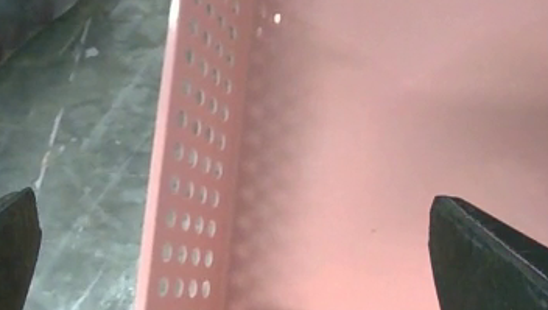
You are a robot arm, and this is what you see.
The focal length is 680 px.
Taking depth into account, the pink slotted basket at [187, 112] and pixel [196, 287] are 3 in apart.
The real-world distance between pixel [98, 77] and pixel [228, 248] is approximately 5 in.
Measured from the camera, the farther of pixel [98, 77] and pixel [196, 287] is pixel [98, 77].
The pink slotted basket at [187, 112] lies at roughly 12 in from the camera.
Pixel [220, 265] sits 14 in from the camera.
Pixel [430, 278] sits 13 in from the camera.
